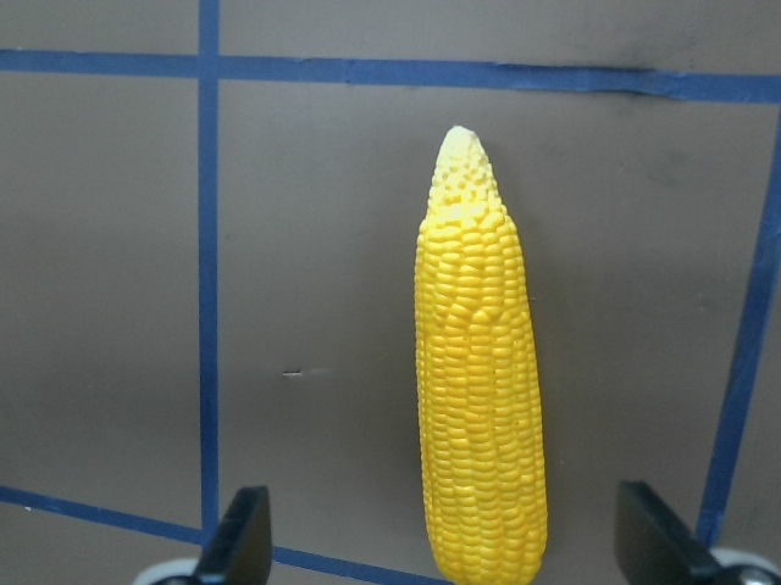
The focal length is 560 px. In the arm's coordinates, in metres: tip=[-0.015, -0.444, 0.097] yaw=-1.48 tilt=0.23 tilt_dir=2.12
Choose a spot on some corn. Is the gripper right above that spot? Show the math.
Corn: at (476, 362)
Where the gripper would land: (456, 418)
Gap right in the picture ≈ 0.007 m
Gap up in the picture ≈ 0.022 m
Picture right, in the arm's axes = (cos(yaw), sin(yaw)) = (cos(-1.48), sin(-1.48)) = (0.091, -0.996)
Picture up, in the arm's axes = (-sin(yaw), cos(yaw)) = (0.996, 0.091)
Move = gap right × picture right + gap up × picture up = 0.007 × (0.091, -0.996) + 0.022 × (0.996, 0.091) = (0.023, -0.005) m
Goal = tip + move = (-0.015, -0.444) + (0.023, -0.005) = (0.008, -0.449) m
Length of the move = √(0.023² + (-0.005)²) = 0.024 m
Lined up (within 0.02 m)? 0.024 ≥ 0.02, so no
